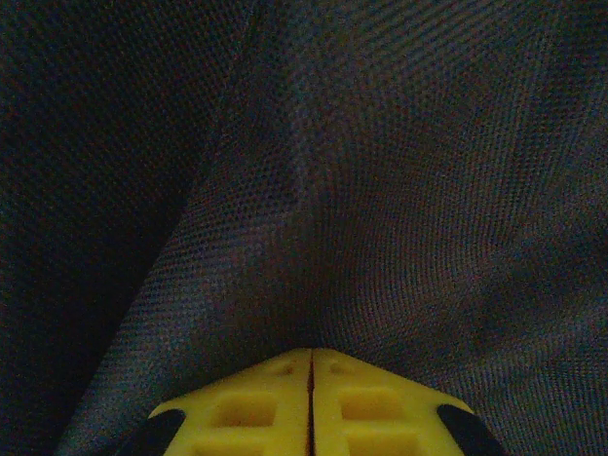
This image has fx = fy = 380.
I'd like the distance from the camera to point (155,223). Tell me briefly.
=> From the lens, point (155,223) is about 7.1 centimetres away.
which of point (292,344) and point (265,134) does the camera see from farther away
Use a full sentence.
=> Of point (292,344) and point (265,134), the more distant from the viewpoint is point (292,344).
Range to point (226,329)? Use a full sentence.
=> The distance from the camera to point (226,329) comes out to 6.9 centimetres.
Could you estimate how far point (249,99) is from the camera? Use a full sentence.
=> In this image, the depth of point (249,99) is roughly 6.2 centimetres.
I'd like the distance from the camera to point (162,126). Use a full sentence.
=> The estimated depth of point (162,126) from the camera is 6.4 centimetres.
